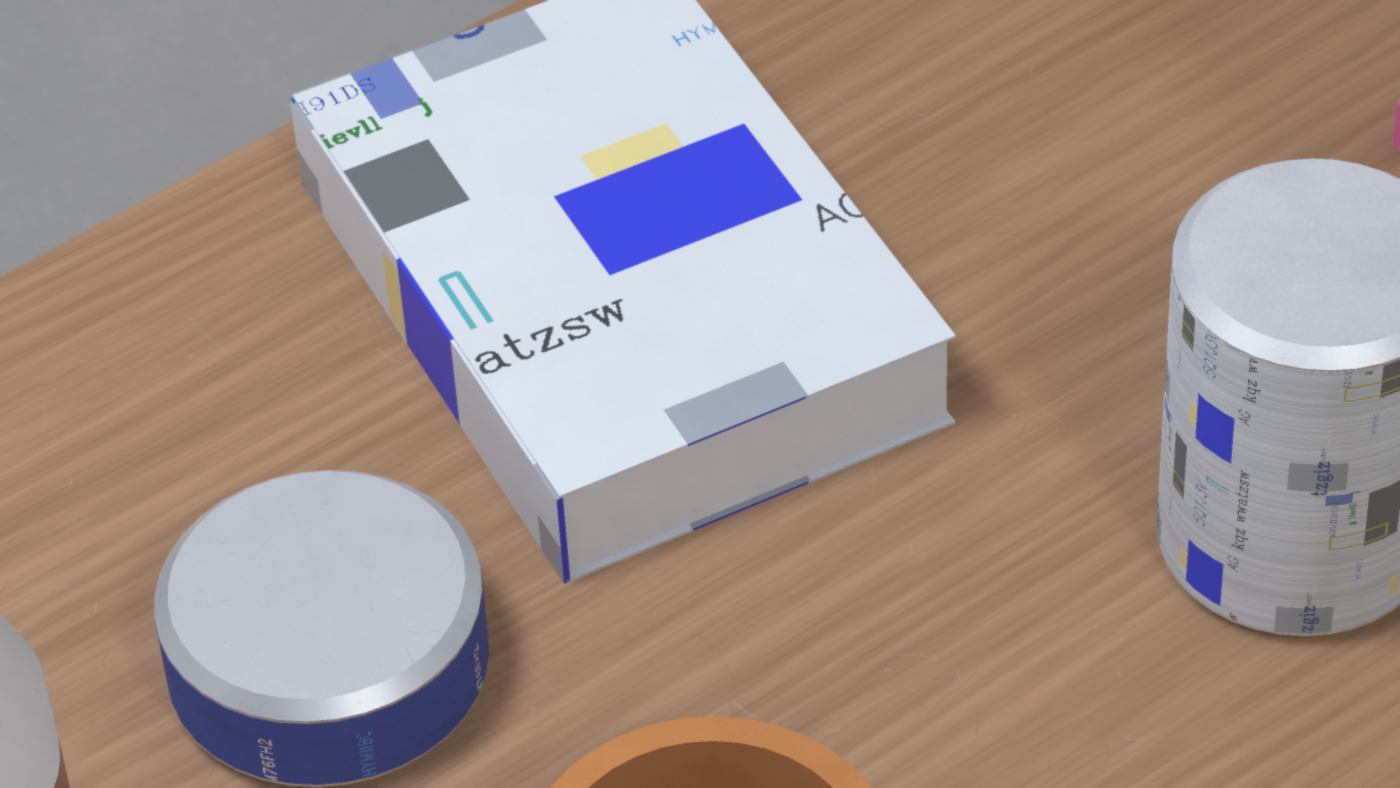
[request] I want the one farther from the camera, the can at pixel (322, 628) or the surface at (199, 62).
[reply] surface at (199, 62)
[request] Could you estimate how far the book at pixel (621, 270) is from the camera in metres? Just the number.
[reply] 1.2
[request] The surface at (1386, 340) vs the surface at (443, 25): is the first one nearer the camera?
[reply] yes
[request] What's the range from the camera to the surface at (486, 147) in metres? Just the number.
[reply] 1.3
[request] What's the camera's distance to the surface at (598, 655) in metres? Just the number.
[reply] 1.2
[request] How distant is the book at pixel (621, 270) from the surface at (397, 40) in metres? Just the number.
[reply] 1.4
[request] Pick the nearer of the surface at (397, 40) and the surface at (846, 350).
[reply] surface at (846, 350)
